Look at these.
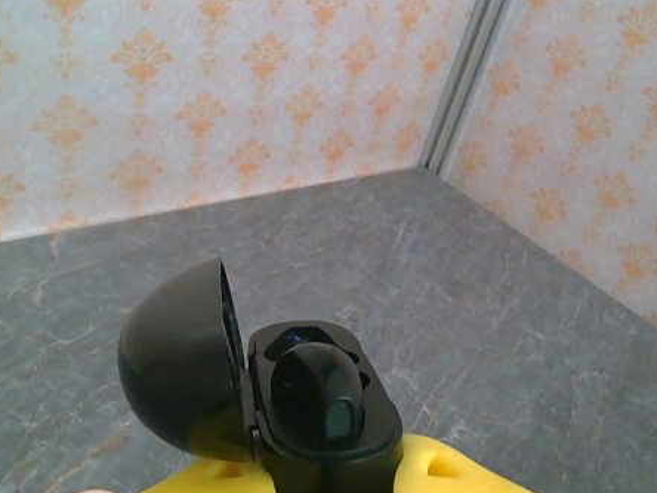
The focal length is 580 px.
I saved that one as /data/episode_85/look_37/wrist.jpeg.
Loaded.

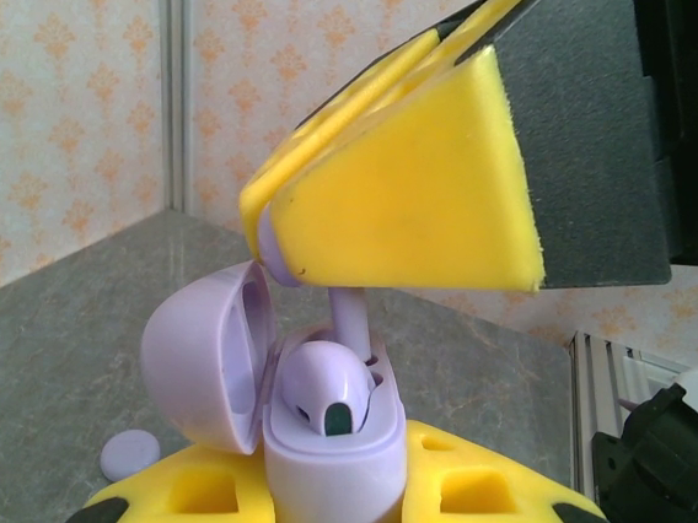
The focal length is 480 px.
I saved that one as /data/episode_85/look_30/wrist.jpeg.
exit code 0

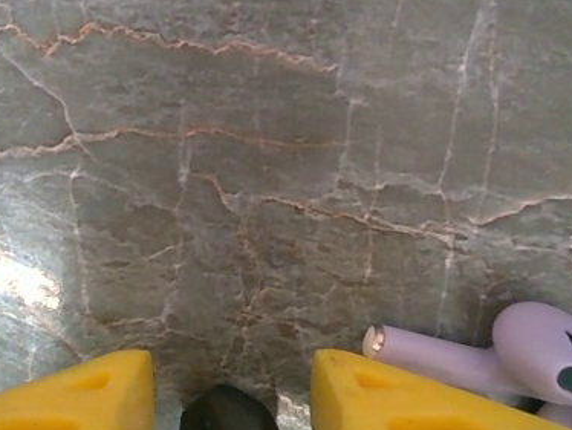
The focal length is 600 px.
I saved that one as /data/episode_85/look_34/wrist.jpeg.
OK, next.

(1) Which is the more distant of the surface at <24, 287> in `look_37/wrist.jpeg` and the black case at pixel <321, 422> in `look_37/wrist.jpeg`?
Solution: the surface at <24, 287> in `look_37/wrist.jpeg`
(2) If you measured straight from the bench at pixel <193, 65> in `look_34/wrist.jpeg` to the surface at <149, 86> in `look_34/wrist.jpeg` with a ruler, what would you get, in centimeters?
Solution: 0.7 cm
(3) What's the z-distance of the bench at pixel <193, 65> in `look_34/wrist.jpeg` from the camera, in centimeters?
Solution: 8.3 cm
